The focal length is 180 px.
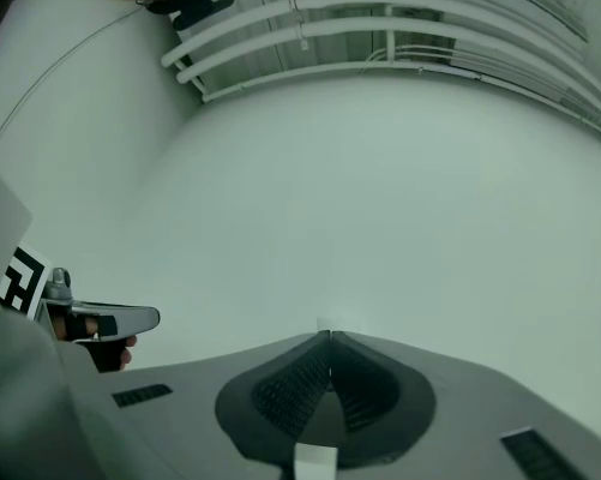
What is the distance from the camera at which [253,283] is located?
0.45 meters

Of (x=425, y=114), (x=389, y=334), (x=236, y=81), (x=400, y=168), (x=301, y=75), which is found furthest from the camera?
(x=236, y=81)

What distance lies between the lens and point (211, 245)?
540mm

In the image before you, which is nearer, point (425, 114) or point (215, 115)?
point (425, 114)

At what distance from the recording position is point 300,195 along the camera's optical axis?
533 millimetres

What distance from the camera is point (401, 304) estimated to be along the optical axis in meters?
0.33

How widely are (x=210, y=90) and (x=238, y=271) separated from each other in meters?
1.65

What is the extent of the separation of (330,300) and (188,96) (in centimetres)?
199.6

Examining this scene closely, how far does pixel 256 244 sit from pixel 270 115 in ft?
2.50

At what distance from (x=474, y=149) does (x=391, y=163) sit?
1.223ft

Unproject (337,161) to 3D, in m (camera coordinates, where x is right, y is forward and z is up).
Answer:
(0.119, 0.564, 0.263)

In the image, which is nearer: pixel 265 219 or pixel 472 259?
pixel 472 259

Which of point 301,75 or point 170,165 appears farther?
point 301,75

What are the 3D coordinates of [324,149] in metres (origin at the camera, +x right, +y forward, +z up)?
(0.080, 0.609, 0.328)

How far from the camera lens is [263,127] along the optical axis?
0.81m

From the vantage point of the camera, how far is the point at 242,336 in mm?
393

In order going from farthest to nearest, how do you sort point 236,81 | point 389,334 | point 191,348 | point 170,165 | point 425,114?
point 236,81, point 170,165, point 425,114, point 191,348, point 389,334

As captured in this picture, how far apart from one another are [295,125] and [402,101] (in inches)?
21.79

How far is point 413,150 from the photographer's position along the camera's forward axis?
0.51 meters

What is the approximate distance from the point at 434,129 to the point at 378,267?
64.7cm

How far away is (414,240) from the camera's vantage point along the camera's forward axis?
382 mm

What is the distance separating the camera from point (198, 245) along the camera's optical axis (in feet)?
1.83

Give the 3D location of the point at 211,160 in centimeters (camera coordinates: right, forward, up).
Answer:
(-42.4, 78.7, 37.0)
